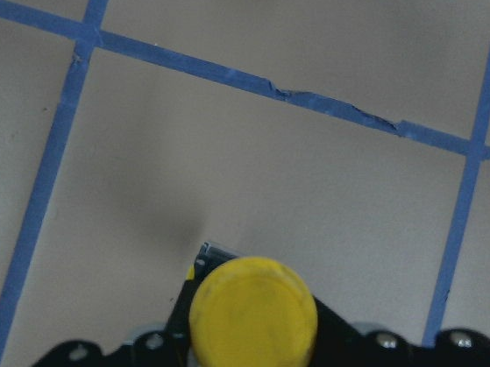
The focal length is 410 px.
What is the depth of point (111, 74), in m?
0.22
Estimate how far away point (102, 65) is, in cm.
22.3
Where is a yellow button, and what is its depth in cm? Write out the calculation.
Location: (252, 310)
Edge pixels: (190, 311), (316, 311)
Apparent size = 316 - 190 = 126 px
Real size ~ 3.6 cm
Depth = focal length * real size / apparent size = 410 * 3.6 / 126 = 11.7 cm
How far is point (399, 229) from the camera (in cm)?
24.2
